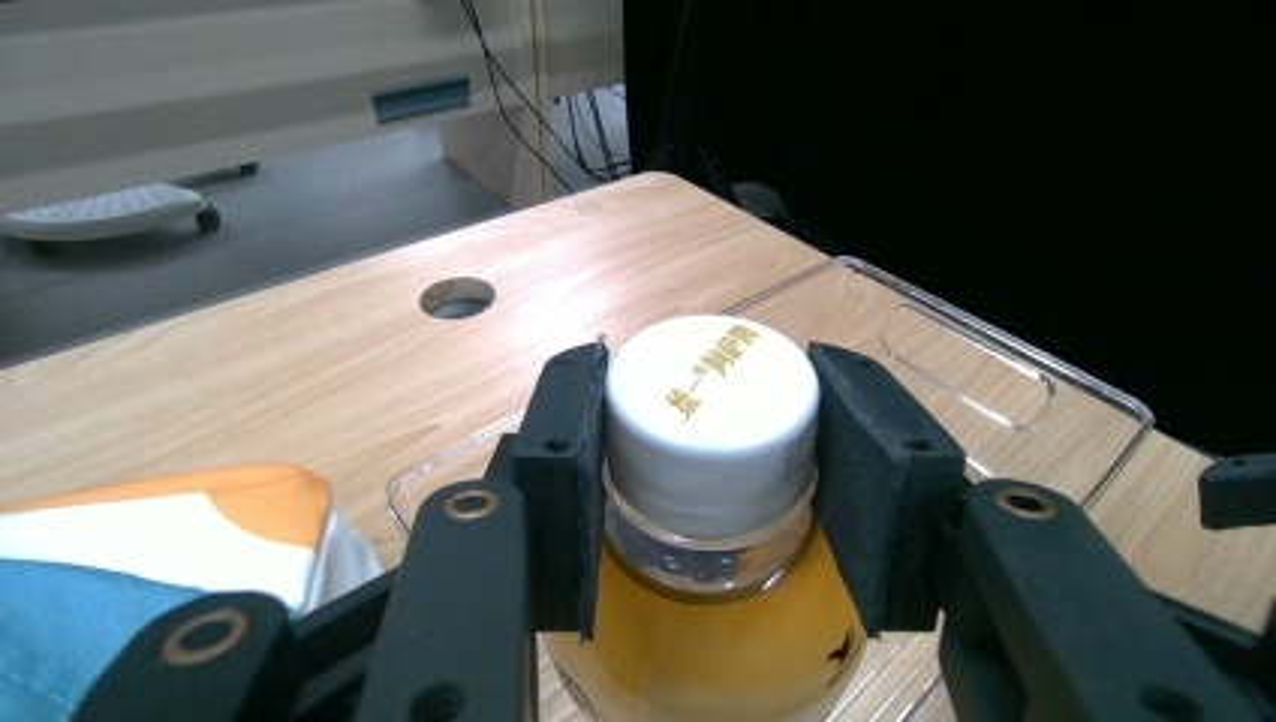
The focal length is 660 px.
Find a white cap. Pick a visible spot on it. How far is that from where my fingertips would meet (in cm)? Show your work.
Where the fingertips would meet: at (694, 404), depth ≈ 11.4 cm
White cap: at (711, 377), depth ≈ 8.8 cm
Forward = object depth - fingertip depth = 8.8 - 11.4 = -2.6 cm
Right of the fingertips ≈ 0.0 cm
Down from the fingertips ≈ -0.5 cm
Distance = sqrt(forward^2 + right^2 + down^2) = sqrt((-2.6)^2 + 0.0^2 + (-0.5)^2) = 2.6 cm
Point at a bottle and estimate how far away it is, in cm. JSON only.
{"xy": [729, 627], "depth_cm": 8.3}
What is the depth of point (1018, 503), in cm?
6.9
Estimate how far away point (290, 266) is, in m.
1.554
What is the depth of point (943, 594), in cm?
7.2
